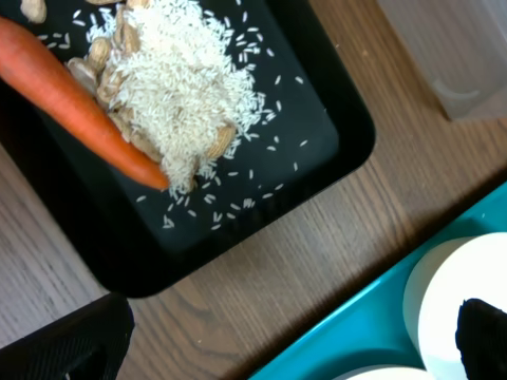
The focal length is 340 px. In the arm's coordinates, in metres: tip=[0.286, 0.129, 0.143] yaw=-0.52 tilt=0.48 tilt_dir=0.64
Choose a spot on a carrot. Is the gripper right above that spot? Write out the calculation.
Carrot: pixel (6, 46)
Spot straight below the gripper: (251, 234)
Offset right in the picture ≈ -0.133 m
Offset up in the picture ≈ 0.108 m
Picture right, in the arm's axes = (cos(yaw), sin(yaw)) = (cos(-0.52), sin(-0.52)) = (0.868, -0.497)
Picture up, in the arm's axes = (-sin(yaw), cos(yaw)) = (0.497, 0.868)
Move = offset right × picture right + offset up × picture up = -0.133 × (0.868, -0.497) + 0.108 × (0.497, 0.868) = (-0.062, 0.160) m
Goal = tip + move = (0.286, 0.129) + (-0.062, 0.160) = (0.224, 0.289) m
Length of the move = √((-0.062)² + 0.160²) = 0.172 m
Lined up (within 0.02 m)? 0.172 ≥ 0.02, so no
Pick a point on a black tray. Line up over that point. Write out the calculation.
Black tray: pixel (138, 254)
Spot straight below the gripper: (251, 234)
Offset right in the picture ≈ -0.074 m
Offset up in the picture ≈ -0.011 m
Picture right, in the arm's axes = (cos(yaw), sin(yaw)) = (cos(-0.52), sin(-0.52)) = (0.868, -0.497)
Picture up, in the arm's axes = (-sin(yaw), cos(yaw)) = (0.497, 0.868)
Move = offset right × picture right + offset up × picture up = -0.074 × (0.868, -0.497) + (-0.011) × (0.497, 0.868) = (-0.070, 0.027) m
Goal = tip + move = (0.286, 0.129) + (-0.070, 0.027) = (0.216, 0.156) m
Length of the move = √((-0.070)² + 0.027²) = 0.075 m
Lined up to begin with (within 0.02 m)? 0.075 ≥ 0.02, so no
